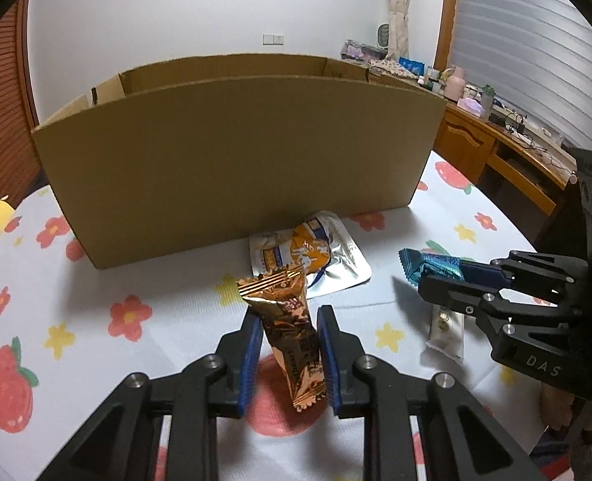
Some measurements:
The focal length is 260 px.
**Question:** which is deeper the spot at x=201, y=371 or the spot at x=212, y=34
**Answer:** spot at x=212, y=34

**Question:** How long would a straight line from the spot at x=221, y=49 to the spot at x=282, y=27 be? Give it in centimeters. Roughly is fine. Just the number.
**Answer:** 49

**Question:** Taking depth into account, what's the distance between the spot at x=332, y=301 and the spot at x=212, y=34? Give it in centimeters. Roughly is fine. Just the number.
**Answer:** 198

